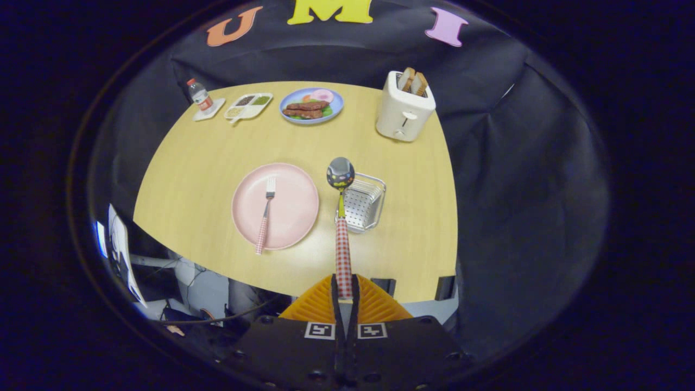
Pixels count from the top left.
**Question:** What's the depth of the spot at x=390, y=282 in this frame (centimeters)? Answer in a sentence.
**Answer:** The z-distance from the camera to the spot at x=390, y=282 is 30.7 cm.

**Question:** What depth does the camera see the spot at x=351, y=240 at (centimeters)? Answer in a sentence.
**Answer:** The camera sees the spot at x=351, y=240 at a depth of 35.0 cm.

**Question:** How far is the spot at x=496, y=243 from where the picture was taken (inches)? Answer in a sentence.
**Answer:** Seen from the camera, the spot at x=496, y=243 lies at a depth of 24.6 in.

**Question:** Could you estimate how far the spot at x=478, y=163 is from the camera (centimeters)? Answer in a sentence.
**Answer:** The depth of the spot at x=478, y=163 is 71.0 cm.

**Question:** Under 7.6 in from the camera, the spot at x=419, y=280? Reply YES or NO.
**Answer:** NO.

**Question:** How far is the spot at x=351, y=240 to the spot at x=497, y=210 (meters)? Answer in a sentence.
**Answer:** In the real scene, the spot at x=351, y=240 and the spot at x=497, y=210 are separated by 0.742 m, point to point.

